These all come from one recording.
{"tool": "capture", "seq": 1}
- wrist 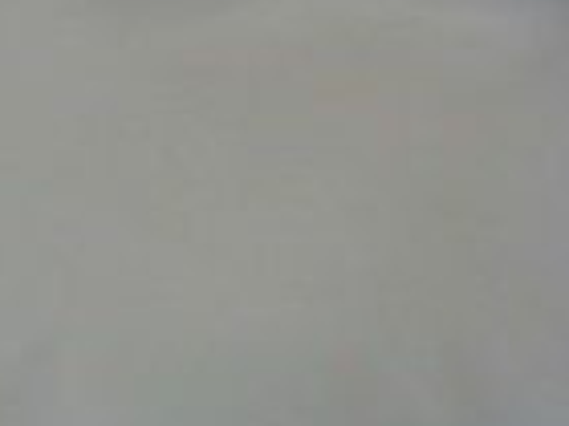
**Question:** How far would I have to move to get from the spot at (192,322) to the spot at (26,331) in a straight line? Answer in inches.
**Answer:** 1.6 in

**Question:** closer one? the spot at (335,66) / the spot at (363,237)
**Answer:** the spot at (363,237)

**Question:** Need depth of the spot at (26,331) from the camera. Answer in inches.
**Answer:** 8.6 in

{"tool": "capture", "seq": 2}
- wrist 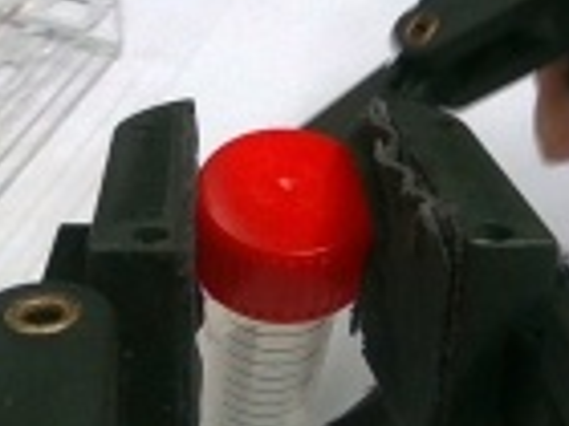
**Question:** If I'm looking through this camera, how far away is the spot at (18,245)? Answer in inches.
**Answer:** 12.1 in

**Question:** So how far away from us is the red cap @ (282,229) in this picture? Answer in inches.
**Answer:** 3.5 in

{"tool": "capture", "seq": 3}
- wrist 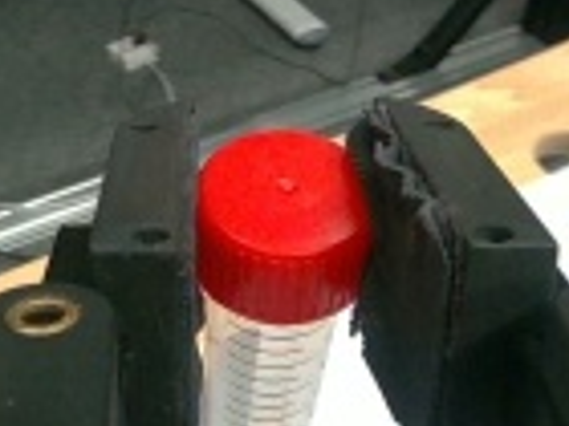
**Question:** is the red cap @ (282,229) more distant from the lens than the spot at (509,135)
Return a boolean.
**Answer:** false

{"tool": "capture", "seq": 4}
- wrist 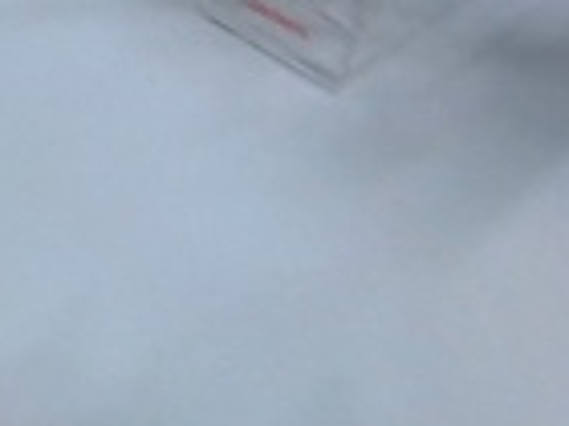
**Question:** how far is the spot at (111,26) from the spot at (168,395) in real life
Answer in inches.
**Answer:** 7.4 in

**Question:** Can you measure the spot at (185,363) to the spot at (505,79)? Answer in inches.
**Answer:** 8.3 in

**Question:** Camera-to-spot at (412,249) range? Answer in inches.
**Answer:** 12.4 in

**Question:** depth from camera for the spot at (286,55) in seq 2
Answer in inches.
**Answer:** 15.2 in

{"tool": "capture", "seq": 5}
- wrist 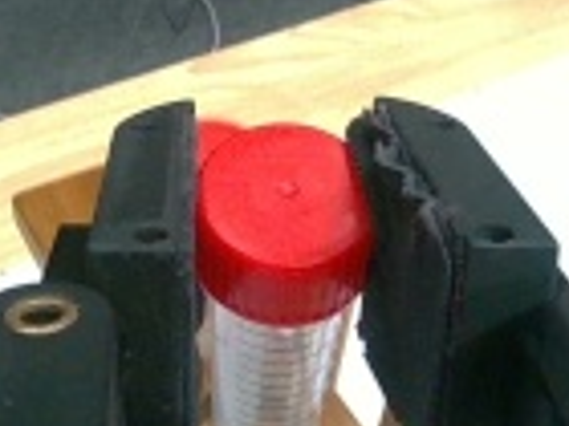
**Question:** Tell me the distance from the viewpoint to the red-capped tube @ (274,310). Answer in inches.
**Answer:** 3.5 in

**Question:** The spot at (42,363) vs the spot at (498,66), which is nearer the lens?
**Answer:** the spot at (42,363)

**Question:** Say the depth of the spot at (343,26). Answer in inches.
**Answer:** 16.9 in

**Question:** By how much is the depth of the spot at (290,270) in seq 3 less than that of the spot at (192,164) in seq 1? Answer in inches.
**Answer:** 7.4 in

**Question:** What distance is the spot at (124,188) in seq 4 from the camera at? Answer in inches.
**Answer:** 12.2 in

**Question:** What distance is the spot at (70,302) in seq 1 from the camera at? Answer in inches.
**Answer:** 8.9 in

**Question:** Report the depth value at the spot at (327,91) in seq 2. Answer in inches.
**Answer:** 14.6 in

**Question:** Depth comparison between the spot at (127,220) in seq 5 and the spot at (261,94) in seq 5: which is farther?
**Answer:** the spot at (261,94) in seq 5

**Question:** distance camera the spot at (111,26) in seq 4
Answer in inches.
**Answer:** 14.9 in

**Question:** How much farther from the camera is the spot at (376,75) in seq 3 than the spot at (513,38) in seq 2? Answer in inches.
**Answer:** 56.5 in

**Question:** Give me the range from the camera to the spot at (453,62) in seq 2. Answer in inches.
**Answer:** 6.1 in

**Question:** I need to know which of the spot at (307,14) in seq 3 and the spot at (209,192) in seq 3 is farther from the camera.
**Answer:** the spot at (307,14) in seq 3

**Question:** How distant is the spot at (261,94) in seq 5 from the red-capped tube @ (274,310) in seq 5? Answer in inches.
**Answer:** 12.0 in

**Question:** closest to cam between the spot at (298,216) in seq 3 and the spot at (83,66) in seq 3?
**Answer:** the spot at (298,216) in seq 3

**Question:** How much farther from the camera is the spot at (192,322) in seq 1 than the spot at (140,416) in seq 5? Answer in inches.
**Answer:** 5.8 in

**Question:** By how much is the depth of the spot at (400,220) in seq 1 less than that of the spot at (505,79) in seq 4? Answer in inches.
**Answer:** 5.3 in

